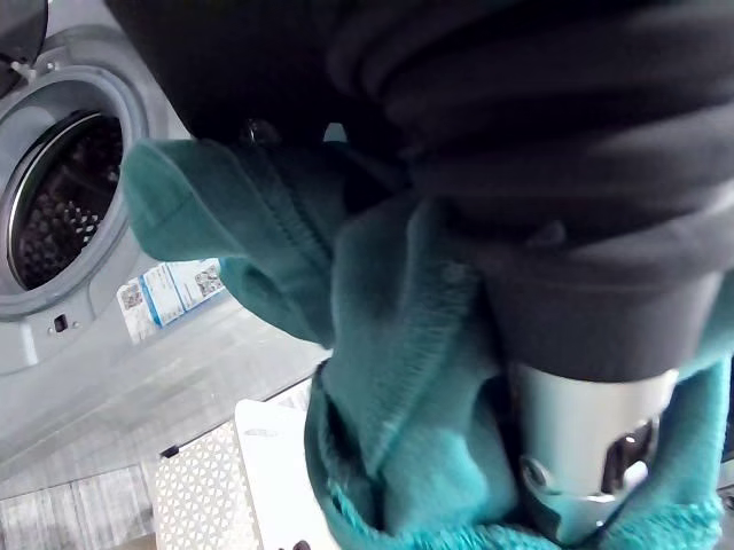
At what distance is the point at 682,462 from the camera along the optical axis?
8.0 centimetres

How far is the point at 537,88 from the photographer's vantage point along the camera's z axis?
51 millimetres

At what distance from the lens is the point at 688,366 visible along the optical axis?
0.06 m

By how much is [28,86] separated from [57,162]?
102 millimetres

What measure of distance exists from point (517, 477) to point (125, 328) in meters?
0.36

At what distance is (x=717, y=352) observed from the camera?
2.70 inches

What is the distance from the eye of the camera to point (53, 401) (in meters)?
0.34

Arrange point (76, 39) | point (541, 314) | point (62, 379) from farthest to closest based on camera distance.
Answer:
point (76, 39)
point (62, 379)
point (541, 314)

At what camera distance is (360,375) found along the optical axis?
7.6 centimetres

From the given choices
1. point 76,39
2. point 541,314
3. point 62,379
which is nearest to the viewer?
point 541,314

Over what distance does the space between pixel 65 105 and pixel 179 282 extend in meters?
0.40

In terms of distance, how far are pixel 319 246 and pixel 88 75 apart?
1.970 feet

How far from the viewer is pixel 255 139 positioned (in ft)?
0.26

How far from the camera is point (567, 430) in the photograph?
0.205ft

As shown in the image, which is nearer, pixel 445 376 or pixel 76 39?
pixel 445 376

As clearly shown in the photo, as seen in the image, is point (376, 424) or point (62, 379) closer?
point (376, 424)

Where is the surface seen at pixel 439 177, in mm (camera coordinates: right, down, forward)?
(12, -20, 64)

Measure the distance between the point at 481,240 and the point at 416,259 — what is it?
13mm

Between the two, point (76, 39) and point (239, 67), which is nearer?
point (239, 67)

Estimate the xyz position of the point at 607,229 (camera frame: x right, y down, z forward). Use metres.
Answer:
(0.038, -0.009, 0.058)

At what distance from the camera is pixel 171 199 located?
0.07 meters

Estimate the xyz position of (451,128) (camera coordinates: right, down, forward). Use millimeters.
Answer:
(13, -27, 60)

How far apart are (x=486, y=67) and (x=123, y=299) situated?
0.39 meters
